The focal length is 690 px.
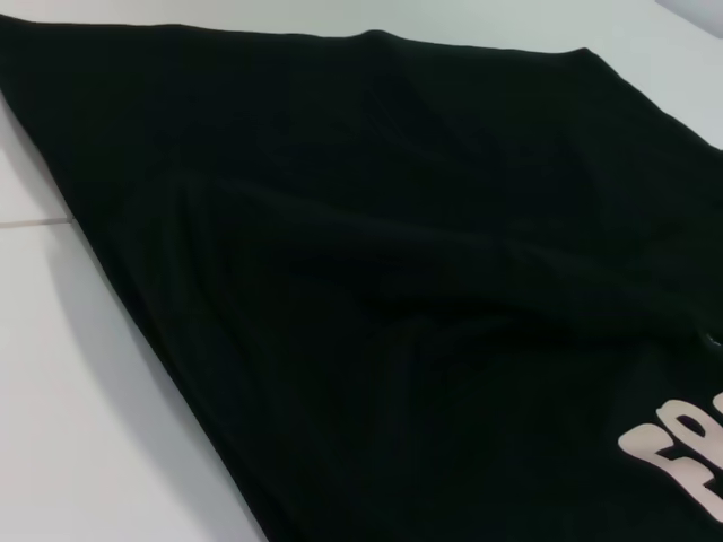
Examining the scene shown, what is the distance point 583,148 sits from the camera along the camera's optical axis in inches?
18.55

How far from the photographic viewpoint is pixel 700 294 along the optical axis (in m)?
0.382

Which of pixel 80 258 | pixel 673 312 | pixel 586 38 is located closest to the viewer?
pixel 80 258

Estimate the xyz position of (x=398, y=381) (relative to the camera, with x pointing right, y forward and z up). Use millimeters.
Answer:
(17, 271, -42)

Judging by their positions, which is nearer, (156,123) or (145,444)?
(145,444)

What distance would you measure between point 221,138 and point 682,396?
0.261m

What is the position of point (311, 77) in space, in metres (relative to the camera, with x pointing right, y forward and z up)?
(-0.028, 0.446, 0.128)

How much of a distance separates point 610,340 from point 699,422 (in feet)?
0.170

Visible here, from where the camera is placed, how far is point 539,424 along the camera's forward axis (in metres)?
0.280

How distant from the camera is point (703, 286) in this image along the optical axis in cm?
39.0

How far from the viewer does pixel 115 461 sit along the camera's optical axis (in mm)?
217

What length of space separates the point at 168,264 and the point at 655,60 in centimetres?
61.8

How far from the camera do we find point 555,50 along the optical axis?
25.27 inches

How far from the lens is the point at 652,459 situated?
0.913ft

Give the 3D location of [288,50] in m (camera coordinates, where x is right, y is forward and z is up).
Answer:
(-0.044, 0.465, 0.152)

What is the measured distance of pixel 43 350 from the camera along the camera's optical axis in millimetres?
242

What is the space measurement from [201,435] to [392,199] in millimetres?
188

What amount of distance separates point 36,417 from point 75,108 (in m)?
0.187

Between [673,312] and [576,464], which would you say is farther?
[673,312]

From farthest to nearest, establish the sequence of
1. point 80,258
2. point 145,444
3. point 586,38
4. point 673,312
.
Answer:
point 586,38 → point 673,312 → point 80,258 → point 145,444

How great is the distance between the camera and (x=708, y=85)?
0.697 m

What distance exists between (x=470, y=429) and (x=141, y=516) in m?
0.125

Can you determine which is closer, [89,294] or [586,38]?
[89,294]
